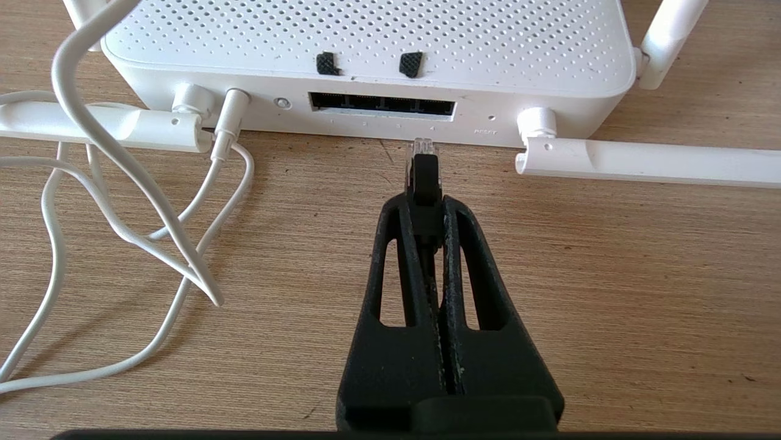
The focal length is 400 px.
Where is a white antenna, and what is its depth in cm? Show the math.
Pixel: (676, 17)
Opposite edges: (648, 29), (681, 47)
Span in the image = √((681 - 648)² + (47 - 29)²) = 38 px
Physical span ≈ 1.4 cm
Depth = focal length × physical span / span in the image = 400 × 1.4 / 38 = 14.7 cm
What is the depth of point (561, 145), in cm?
13.7
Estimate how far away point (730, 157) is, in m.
0.14
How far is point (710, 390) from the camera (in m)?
0.13
